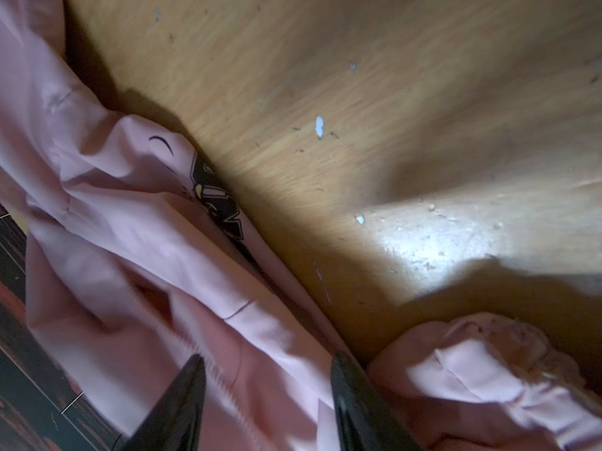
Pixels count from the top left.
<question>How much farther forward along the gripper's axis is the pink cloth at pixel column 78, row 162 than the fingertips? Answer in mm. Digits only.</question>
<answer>98</answer>
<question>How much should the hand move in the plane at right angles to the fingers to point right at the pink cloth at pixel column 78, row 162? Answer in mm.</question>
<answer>116 to the left, 48 up</answer>
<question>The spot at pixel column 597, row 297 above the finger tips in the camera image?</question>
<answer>yes</answer>
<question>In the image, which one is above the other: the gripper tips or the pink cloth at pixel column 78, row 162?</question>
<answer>the pink cloth at pixel column 78, row 162</answer>
